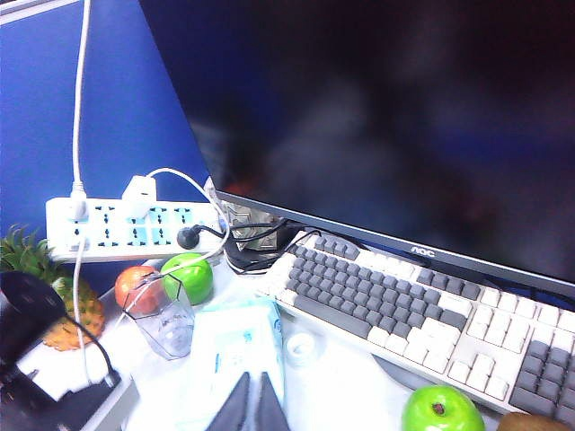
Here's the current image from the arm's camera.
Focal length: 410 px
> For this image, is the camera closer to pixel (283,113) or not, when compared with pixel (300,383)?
Yes.
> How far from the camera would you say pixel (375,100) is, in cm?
32.6 cm.
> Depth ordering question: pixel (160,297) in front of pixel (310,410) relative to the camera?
No.
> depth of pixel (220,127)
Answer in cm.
47.9 cm.
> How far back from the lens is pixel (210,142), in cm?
51.0 cm.
